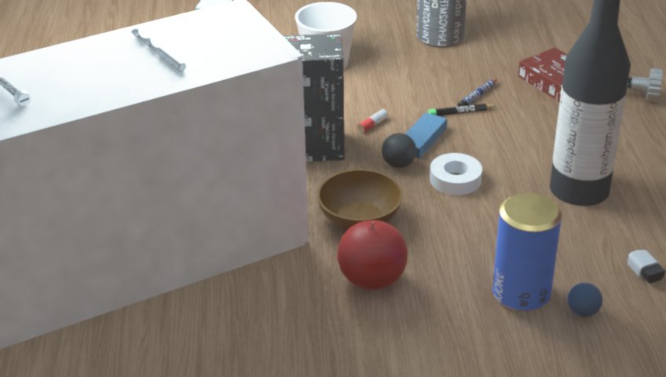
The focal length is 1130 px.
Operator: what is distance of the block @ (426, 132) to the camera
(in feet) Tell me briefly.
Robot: Roughly 5.0 feet from the viewpoint.
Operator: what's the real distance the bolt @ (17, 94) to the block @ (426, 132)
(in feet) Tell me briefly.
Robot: Roughly 1.9 feet in a straight line.
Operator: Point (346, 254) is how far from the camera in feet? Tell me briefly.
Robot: 4.1 feet.
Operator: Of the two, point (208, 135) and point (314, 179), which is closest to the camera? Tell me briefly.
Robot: The closer one is point (208, 135).
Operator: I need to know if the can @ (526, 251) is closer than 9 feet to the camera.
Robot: Yes
